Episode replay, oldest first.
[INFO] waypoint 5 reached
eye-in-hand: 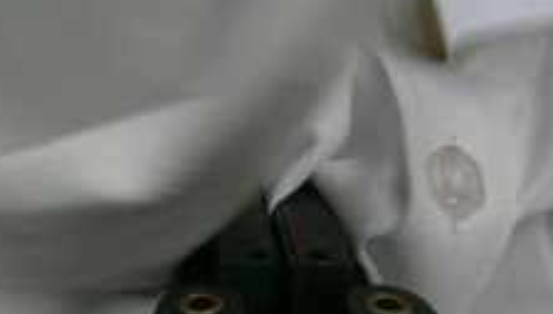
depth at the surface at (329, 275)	7.7 centimetres
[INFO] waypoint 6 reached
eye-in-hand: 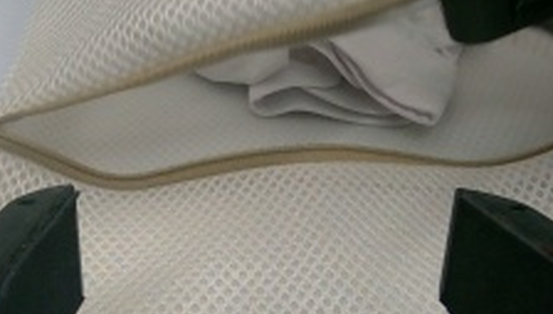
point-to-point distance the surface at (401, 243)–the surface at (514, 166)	6.1 centimetres
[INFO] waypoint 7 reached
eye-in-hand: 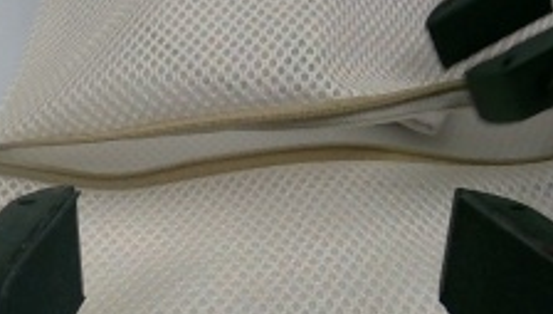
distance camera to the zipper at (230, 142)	20.2 centimetres
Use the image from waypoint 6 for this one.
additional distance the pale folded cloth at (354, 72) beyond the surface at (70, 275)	13.1 centimetres
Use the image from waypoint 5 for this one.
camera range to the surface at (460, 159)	10.1 centimetres
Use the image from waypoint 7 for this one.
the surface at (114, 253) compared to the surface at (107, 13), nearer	The surface at (114, 253)
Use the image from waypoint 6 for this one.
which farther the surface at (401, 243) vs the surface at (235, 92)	The surface at (235, 92)
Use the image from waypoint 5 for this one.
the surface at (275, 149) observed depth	9.6 centimetres
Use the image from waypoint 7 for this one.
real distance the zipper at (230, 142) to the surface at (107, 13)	7.6 centimetres
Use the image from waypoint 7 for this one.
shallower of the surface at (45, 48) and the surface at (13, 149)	The surface at (13, 149)
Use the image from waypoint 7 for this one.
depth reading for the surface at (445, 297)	10.0 centimetres
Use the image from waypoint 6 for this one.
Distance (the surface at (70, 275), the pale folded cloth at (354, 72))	15.5 centimetres
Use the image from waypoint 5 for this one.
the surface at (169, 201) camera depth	8.9 centimetres
